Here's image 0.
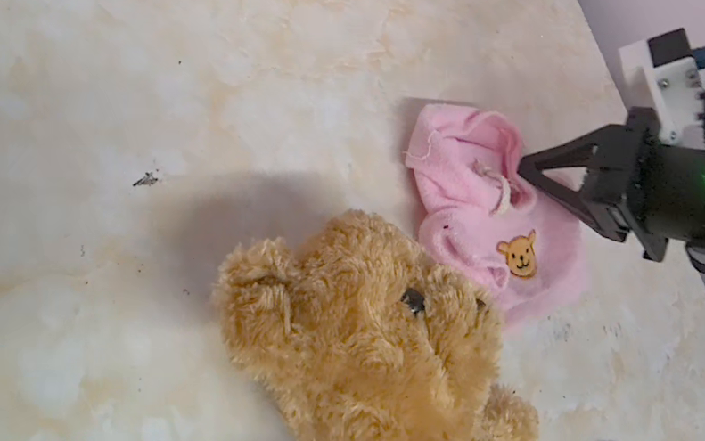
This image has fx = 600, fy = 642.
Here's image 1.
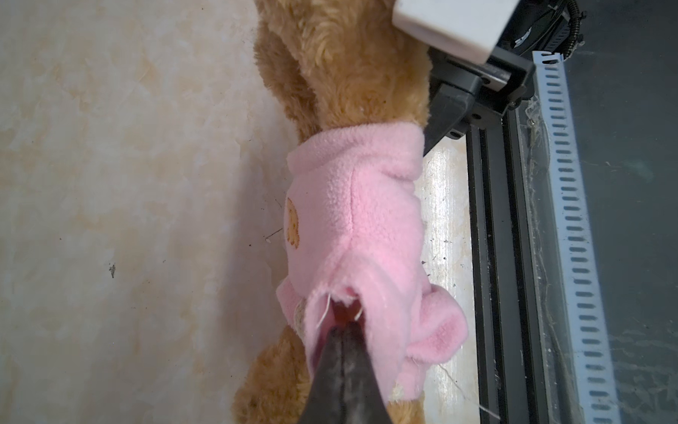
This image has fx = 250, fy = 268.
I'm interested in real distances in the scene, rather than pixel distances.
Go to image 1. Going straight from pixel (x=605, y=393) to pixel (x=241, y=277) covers 15.3 in.
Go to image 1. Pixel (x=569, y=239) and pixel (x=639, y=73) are 9.5 in apart.
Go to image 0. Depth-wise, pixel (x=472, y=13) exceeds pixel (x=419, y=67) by 3.2 in.
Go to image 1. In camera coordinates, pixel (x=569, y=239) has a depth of 11.2 in.
